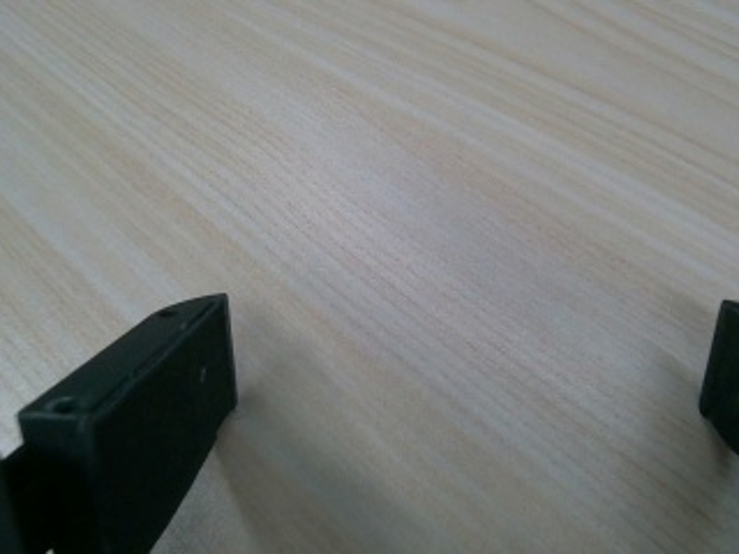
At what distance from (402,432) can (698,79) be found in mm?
124

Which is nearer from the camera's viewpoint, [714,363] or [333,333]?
[714,363]

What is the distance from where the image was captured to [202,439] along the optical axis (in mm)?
77

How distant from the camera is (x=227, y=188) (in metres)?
0.125

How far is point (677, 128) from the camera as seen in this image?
0.123 m

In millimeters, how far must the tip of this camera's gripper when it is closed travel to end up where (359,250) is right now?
26

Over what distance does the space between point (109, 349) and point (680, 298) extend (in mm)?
106

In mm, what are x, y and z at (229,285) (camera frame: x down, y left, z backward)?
(2, 30, -113)

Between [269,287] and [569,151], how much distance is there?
8.0cm

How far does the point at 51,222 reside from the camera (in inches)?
4.93

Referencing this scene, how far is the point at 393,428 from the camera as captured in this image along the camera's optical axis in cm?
9.6

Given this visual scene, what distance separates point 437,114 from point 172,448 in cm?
10.1

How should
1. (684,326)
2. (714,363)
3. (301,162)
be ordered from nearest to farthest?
(714,363)
(684,326)
(301,162)

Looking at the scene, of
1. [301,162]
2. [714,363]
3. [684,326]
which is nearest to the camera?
[714,363]

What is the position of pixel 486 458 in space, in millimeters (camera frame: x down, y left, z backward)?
(34, -22, -91)

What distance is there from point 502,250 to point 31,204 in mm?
113

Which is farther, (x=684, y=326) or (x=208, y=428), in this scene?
(x=684, y=326)

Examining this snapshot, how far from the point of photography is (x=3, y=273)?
120mm

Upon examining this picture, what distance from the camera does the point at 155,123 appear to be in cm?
13.7

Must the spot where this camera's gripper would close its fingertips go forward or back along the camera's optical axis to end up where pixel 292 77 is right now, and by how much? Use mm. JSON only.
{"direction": "forward", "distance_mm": 30}

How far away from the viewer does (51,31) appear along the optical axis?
0.158 m

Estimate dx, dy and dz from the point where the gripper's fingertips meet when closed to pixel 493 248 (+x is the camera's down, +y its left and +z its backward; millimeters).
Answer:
(-15, -8, 0)

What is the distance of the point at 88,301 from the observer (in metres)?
0.115

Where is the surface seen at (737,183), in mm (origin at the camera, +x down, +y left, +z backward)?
(-23, -90, -114)

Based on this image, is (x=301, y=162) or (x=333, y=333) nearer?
(x=333, y=333)

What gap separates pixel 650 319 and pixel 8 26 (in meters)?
0.196

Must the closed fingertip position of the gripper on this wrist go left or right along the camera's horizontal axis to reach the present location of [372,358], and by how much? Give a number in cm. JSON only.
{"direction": "left", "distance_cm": 1.9}
